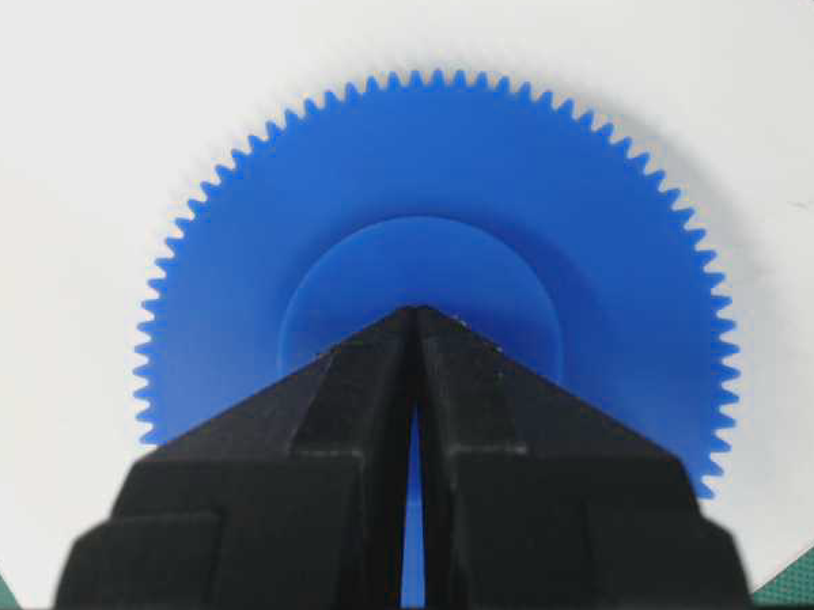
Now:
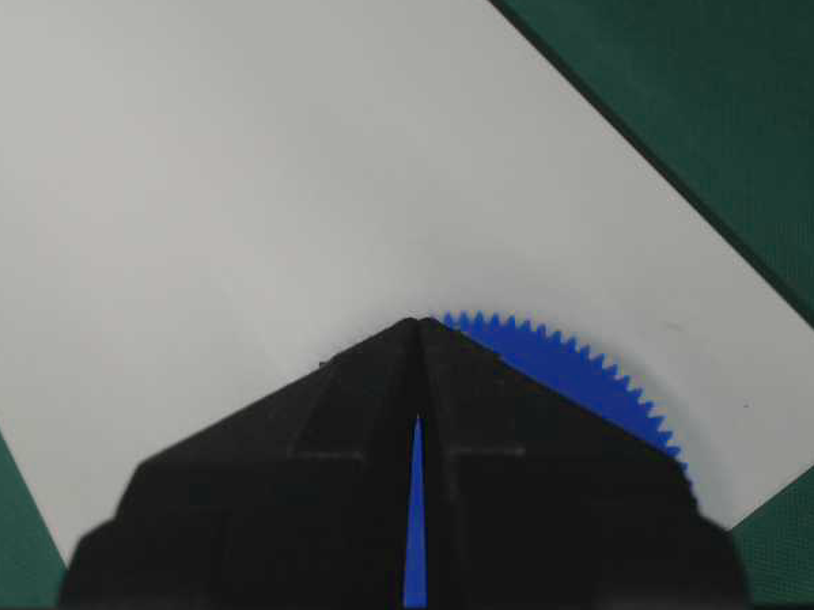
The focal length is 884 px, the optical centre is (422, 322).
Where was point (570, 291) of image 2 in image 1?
[588, 66]
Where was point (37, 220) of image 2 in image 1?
out of view
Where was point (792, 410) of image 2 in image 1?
out of view
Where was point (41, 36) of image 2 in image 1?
out of view
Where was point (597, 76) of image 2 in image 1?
out of view
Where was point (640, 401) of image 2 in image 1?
[693, 232]
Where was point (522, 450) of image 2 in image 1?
on the gripper
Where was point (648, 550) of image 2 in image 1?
on the gripper
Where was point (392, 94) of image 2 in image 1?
out of view
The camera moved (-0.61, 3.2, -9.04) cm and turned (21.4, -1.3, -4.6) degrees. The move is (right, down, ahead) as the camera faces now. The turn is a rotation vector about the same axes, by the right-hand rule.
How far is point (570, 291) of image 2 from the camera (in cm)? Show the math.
Same point in image 1: (588, 66)
Lens distortion: small
Corrected for the turn = (588, 66) rotated by (-21.4, 1.3, 4.6) degrees = (610, 417)
Shift in y = 417 - 291 = 126 px
Pixels from centre = 417 - 322 = 95 px
Depth = (focal length * move down - pixels from centre * move ahead) / shift = (884 * 3.2 - 95 * (-9.04)) / 126 = (2828.8 - (-858.8)) / 126 = 3687.6 / 126 = 29.3 cm
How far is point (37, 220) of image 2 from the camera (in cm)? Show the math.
Same point in image 1: out of view, so can't triangulate
Depth by eye: about 32.7 cm
